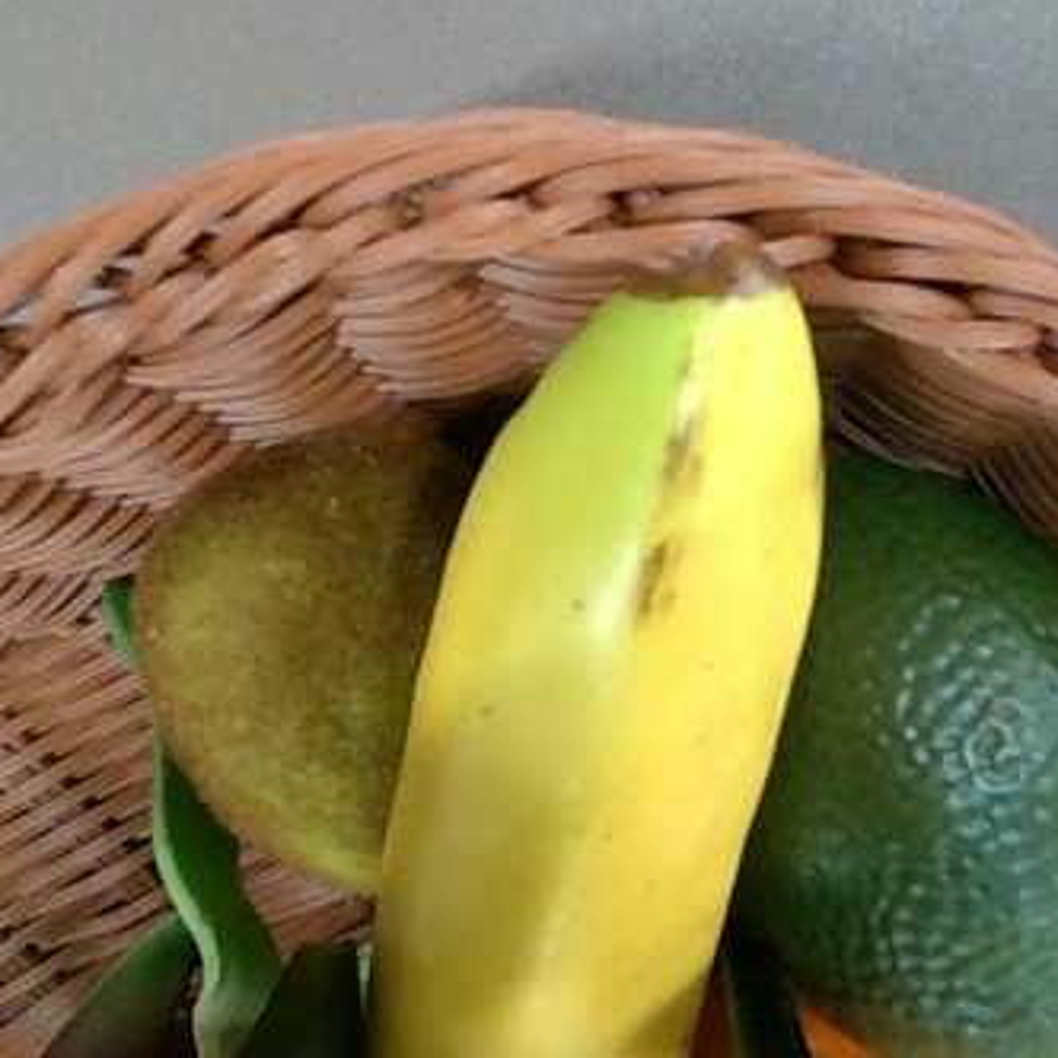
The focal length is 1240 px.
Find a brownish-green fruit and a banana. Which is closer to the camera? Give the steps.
Brownish-green fruit: at (297, 626), depth ≈ 15.2 cm
Banana: at (597, 737), depth ≈ 12.0 cm
Depths: 12.0 < 15.2
Answer: banana
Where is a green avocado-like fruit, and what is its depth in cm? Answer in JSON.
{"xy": [979, 772], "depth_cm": 13.7}
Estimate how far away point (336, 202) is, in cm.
12.4
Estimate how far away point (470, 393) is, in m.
0.158
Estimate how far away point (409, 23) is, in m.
0.184
